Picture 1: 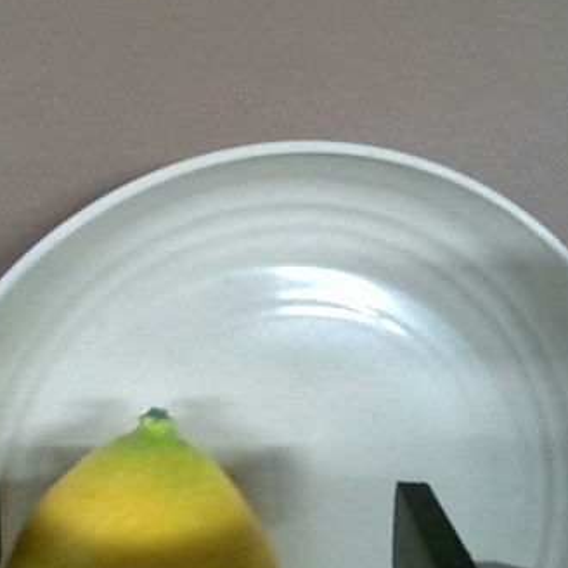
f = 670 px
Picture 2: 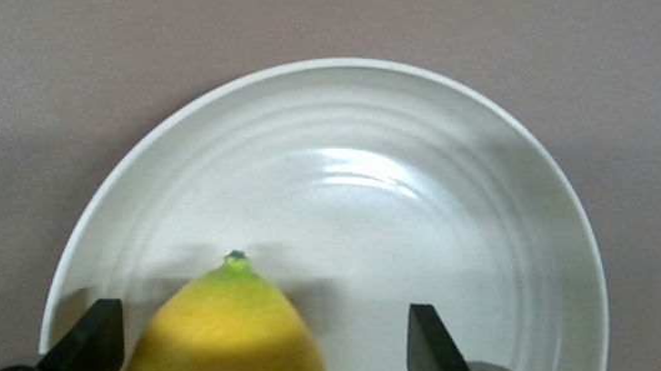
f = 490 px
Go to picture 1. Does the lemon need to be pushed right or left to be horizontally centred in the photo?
right
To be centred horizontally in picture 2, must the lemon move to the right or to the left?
right
